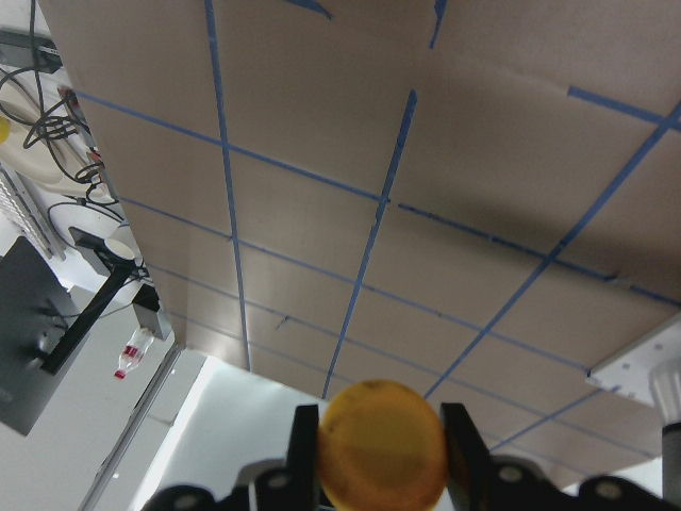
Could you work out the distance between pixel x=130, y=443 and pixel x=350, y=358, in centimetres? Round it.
67 centimetres.
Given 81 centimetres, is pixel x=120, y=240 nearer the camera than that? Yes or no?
No.
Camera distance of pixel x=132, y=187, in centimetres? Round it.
88 centimetres.
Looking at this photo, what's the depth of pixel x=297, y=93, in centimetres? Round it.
59 centimetres.
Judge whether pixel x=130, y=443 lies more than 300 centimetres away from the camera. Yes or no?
No.
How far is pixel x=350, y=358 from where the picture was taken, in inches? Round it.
46 inches.
